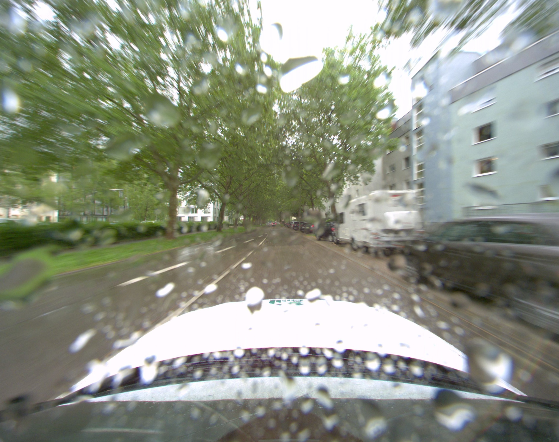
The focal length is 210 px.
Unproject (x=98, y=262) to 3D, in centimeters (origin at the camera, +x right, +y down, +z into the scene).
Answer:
(-781, 177, 884)

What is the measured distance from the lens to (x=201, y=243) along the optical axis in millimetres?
18129

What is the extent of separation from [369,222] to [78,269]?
11.3 metres

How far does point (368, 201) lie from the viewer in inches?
343

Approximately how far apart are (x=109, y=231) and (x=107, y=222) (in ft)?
6.82

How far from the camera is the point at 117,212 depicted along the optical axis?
3799 centimetres

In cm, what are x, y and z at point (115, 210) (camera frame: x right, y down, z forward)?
(-3027, -160, 3765)

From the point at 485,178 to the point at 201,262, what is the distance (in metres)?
22.4

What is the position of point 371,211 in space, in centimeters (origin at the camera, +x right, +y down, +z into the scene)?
(361, -32, 862)

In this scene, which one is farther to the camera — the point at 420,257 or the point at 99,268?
the point at 99,268

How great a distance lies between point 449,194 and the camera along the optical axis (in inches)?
765

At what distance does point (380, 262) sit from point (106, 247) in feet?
55.3

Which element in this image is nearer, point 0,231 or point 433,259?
point 433,259

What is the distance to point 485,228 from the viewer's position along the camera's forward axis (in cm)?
377

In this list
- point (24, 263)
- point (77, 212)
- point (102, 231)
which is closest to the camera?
point (24, 263)

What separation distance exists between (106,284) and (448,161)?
25465mm

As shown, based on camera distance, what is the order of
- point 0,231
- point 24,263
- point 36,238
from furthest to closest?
1. point 36,238
2. point 0,231
3. point 24,263

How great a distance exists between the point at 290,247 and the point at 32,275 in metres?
10.6

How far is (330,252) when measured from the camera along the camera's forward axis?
10.6 meters

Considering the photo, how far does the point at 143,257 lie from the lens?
10.8 meters

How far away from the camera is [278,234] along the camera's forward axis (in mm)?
26946

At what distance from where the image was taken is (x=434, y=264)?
14.5 feet
